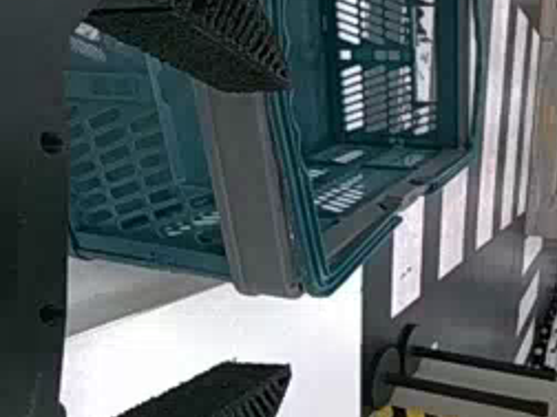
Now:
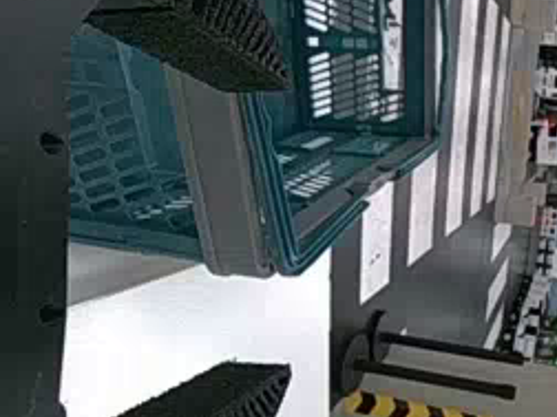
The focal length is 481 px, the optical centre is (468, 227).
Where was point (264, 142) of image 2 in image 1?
[292, 152]
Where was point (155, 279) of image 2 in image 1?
[184, 298]
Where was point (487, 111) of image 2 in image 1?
[517, 124]
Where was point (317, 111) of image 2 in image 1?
[349, 125]
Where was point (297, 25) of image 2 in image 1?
[329, 38]
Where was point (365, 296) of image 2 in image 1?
[396, 310]
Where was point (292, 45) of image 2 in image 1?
[325, 58]
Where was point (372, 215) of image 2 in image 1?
[403, 229]
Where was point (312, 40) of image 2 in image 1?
[344, 54]
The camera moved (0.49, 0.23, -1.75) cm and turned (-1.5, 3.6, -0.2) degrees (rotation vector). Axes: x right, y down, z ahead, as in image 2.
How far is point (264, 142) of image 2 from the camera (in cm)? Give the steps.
Match in image 1: (292, 152)
Lens distortion: small
With the camera's turn undone = (292, 152) rotated by (1.5, -3.6, 0.2) degrees = (256, 136)
Disparity in x = 256 - 264 = -8 px, too small to triangulate
Estimated depth ~ 22.7 cm
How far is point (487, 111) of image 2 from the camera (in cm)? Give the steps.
Match in image 1: (517, 124)
Lens distortion: small
With the camera's turn undone = (517, 124) rotated by (1.5, -3.6, 0.2) degrees = (487, 111)
Disparity in x = 487 - 487 = 0 px, too small to triangulate
Estimated depth ~ 534.0 cm
